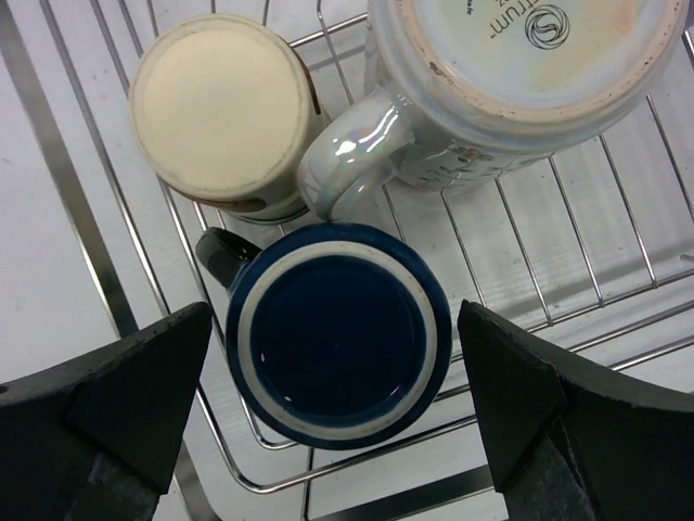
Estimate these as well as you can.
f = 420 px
The upside-down dark blue cup near (x=338, y=335) measures 79 mm across.
The distance from the camera to the cream cup near (x=219, y=115) is 147 mm.
Looking through the camera, the white mug near (x=510, y=65) is about 113 mm away.
Measured from the camera, the upside-down dark blue cup near (x=338, y=335) is 147 mm away.
In the real scene, the white mug near (x=510, y=65) and the cream cup near (x=219, y=115) are separated by 95 mm, point to point.
